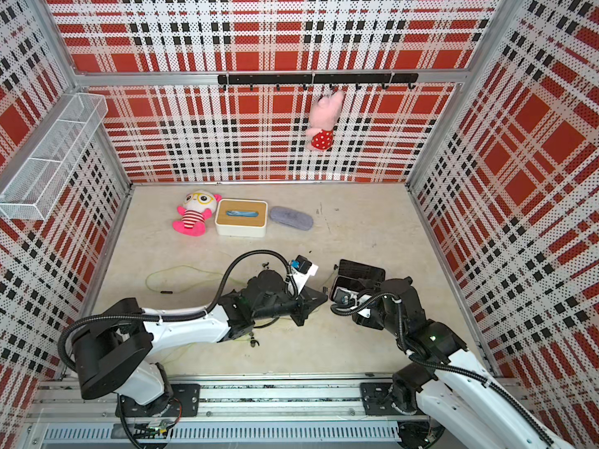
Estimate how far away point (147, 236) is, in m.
1.080
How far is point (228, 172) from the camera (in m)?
1.267
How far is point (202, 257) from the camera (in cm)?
102.5
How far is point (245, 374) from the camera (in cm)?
80.7
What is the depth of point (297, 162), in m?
1.229
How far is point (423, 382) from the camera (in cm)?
64.2
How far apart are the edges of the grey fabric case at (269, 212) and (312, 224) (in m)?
0.158
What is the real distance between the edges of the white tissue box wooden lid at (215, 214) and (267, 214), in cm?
18.5
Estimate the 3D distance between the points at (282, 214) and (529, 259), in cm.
68.3
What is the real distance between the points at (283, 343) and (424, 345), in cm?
39.2
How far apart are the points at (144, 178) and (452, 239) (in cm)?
118.4
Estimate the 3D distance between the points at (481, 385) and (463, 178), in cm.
68.5
